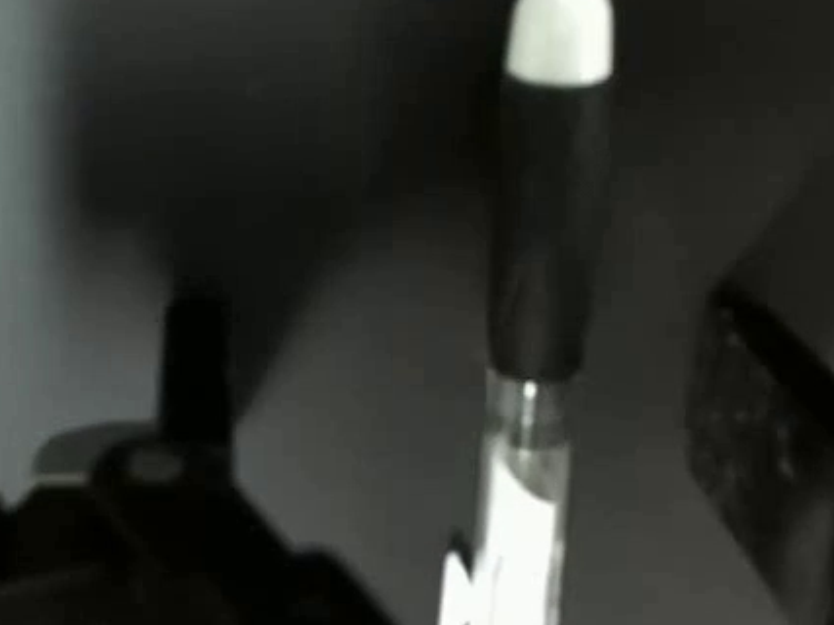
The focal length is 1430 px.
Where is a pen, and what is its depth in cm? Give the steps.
Pixel: (557, 122)
Edges: (492, 286), (591, 298)
Apparent size = sqrt((591 - 492)^2 + (298 - 286)^2) = 100 px
Real size: about 1.1 cm
Distance = focal length * real size / apparent size = 1430 * 1.1 / 100 = 15.7 cm
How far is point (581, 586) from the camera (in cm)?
18.4
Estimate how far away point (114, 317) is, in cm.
16.9
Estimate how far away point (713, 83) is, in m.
0.155
